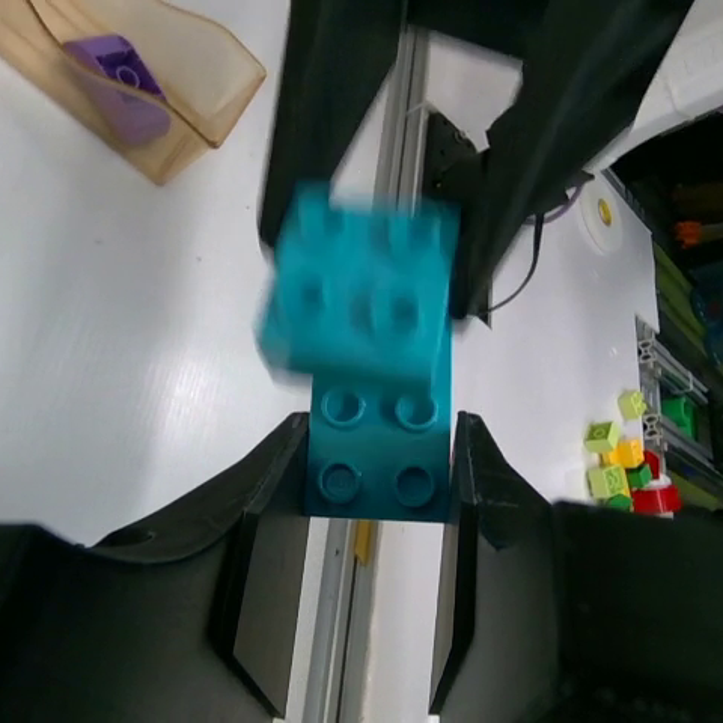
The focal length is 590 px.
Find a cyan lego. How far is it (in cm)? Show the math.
Location: (360, 289)
Edges: (276, 274), (447, 300)
Span in pixels = sqrt((447 - 276)^2 + (300 - 274)^2) = 173 px
Physical span: about 3.1 cm
Distance from the camera = focal length * physical span / span in pixels = 590 * 3.1 / 173 = 10.6 cm
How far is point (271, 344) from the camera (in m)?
0.11
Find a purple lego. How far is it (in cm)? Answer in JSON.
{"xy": [139, 121], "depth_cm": 33.4}
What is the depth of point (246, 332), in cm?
39.3
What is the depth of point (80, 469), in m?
0.30
